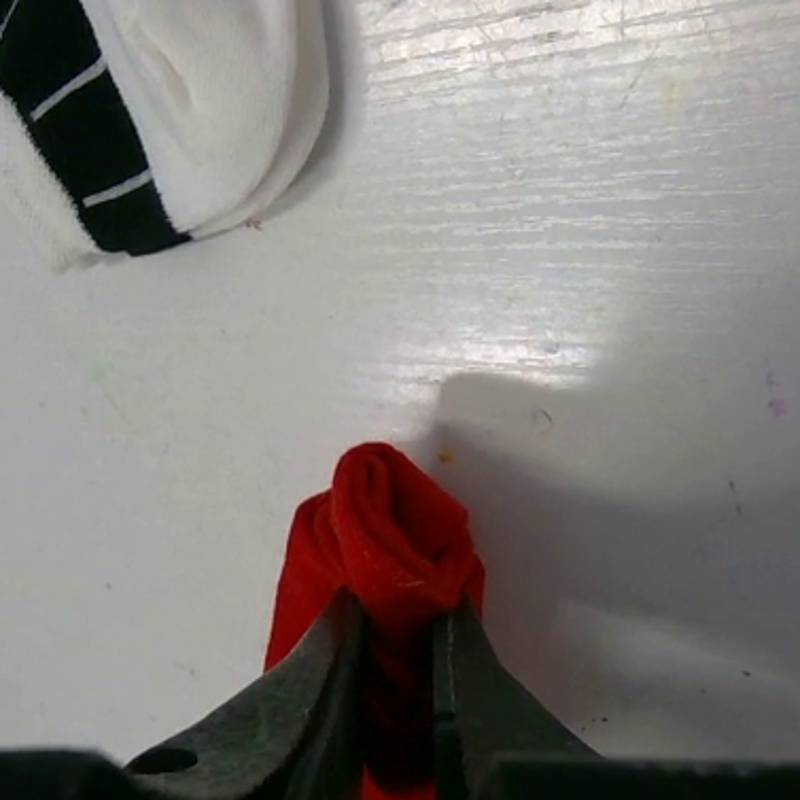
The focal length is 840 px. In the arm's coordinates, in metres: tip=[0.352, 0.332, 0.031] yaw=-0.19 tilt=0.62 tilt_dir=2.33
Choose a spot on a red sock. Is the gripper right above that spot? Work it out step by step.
Red sock: at (383, 535)
Going straight down, the gripper lands at: (457, 557)
Offset right in the picture ≈ 0.002 m
Offset up in the picture ≈ 0.021 m
Picture right, in the arm's axes = (cos(yaw), sin(yaw)) = (cos(-0.19), sin(-0.19)) = (0.982, -0.189)
Picture up, in the arm's axes = (-sin(yaw), cos(yaw)) = (0.189, 0.982)
Move = offset right · picture right + offset up · picture up = 0.002 · (0.982, -0.189) + 0.021 · (0.189, 0.982) = (0.006, 0.020) m
New position = tip + move = (0.352, 0.332) + (0.006, 0.020) = (0.358, 0.352) m
Length of the move = √(0.006² + 0.020²) = 0.021 m
Lined up (within 0.02 m)? 0.021 ≥ 0.02, so no
